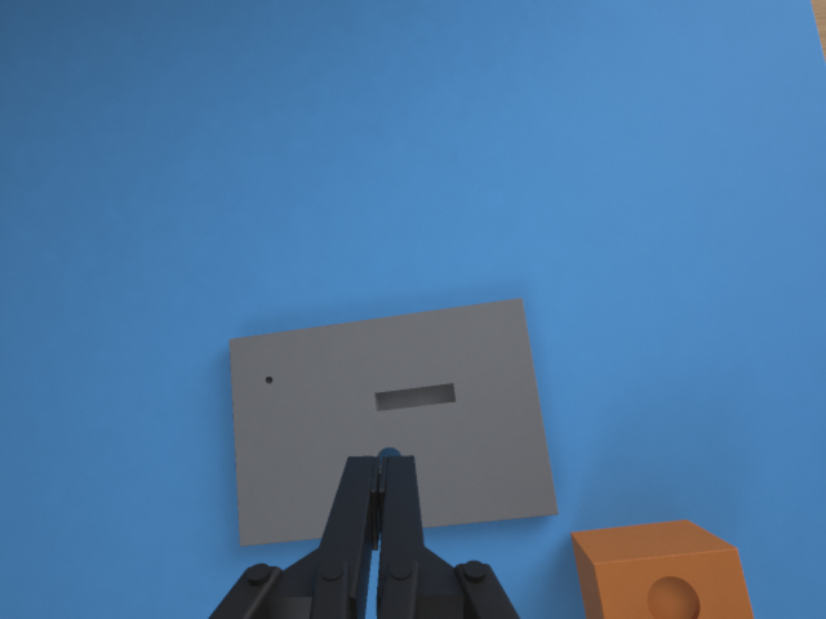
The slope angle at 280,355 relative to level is 0°.
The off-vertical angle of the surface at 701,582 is 89°.
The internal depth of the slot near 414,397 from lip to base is 0.8 centimetres.
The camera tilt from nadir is 12°.
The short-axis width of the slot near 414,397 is 1.1 centimetres.
